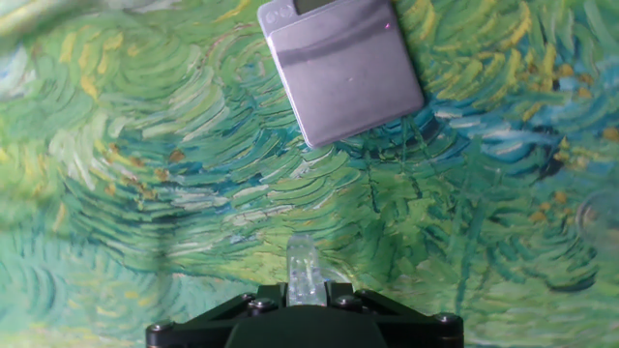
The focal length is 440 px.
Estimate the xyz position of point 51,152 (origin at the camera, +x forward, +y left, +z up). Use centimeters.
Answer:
(40.1, 23.8, 1.6)

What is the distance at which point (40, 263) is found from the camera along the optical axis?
41.4cm

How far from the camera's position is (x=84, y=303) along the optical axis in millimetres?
415

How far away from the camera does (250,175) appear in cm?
39.0

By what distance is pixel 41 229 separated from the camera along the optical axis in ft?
1.343

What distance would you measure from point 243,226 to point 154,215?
0.269 ft

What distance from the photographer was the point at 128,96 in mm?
391

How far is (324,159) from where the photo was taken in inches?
15.16

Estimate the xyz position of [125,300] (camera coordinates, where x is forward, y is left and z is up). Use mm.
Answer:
(411, 175, -122)

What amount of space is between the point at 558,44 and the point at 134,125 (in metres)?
0.369

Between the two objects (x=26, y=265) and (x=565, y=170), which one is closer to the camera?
(x=565, y=170)

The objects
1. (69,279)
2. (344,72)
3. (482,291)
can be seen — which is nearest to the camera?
(344,72)

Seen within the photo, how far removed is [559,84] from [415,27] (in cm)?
12.8

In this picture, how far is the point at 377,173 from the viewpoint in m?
0.382

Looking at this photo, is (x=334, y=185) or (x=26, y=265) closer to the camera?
(x=334, y=185)

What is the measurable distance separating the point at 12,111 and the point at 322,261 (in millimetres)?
314

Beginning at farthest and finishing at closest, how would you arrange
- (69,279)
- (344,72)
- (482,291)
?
(69,279) → (482,291) → (344,72)

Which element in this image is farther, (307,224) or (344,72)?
(307,224)

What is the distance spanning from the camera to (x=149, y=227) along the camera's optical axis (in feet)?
1.311

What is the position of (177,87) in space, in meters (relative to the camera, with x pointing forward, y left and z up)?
(0.387, 0.119, 0.073)

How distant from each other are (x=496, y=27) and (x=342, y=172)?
0.575ft

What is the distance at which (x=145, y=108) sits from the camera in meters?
0.391

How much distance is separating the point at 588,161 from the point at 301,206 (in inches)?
9.70
